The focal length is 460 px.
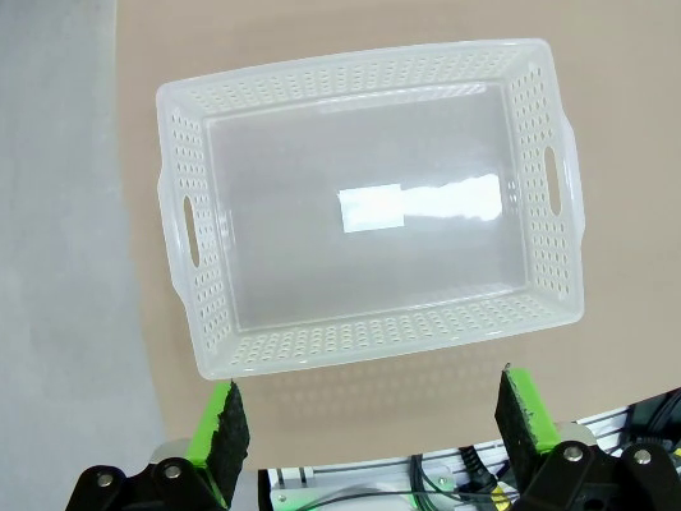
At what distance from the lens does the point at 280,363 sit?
322mm

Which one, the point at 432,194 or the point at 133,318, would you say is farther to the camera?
the point at 133,318

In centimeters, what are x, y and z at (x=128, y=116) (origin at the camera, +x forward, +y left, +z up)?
(37.3, 19.2, 12.3)

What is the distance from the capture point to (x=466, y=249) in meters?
0.39

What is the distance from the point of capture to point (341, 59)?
299 millimetres

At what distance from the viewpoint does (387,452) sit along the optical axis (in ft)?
1.33

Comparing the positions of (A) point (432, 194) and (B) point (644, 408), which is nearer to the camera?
(A) point (432, 194)

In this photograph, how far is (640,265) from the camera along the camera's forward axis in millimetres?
387

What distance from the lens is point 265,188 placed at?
1.245 ft

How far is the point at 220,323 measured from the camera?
363 millimetres

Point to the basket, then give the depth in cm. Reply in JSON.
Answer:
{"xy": [358, 64], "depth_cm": 31.1}

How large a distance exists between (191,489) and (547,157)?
38.8 centimetres

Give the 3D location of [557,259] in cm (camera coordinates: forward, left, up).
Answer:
(33.9, -17.2, -0.4)

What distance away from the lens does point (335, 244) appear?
1.261 feet

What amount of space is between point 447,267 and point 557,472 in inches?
12.17

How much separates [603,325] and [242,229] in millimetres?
348

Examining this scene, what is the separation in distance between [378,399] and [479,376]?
3.70 inches

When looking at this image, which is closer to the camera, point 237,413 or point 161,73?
point 237,413
